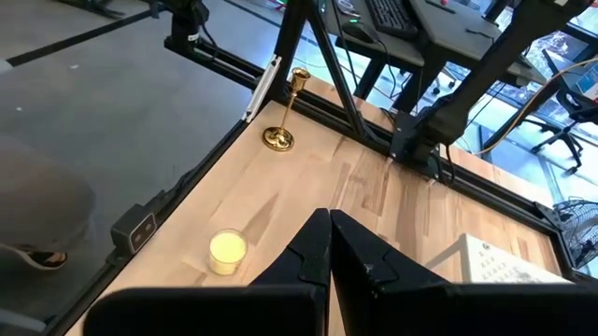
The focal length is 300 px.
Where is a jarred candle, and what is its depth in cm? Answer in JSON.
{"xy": [227, 242], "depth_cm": 40.9}
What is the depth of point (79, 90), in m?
1.662
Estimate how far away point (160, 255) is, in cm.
40.6
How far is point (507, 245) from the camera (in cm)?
63.7
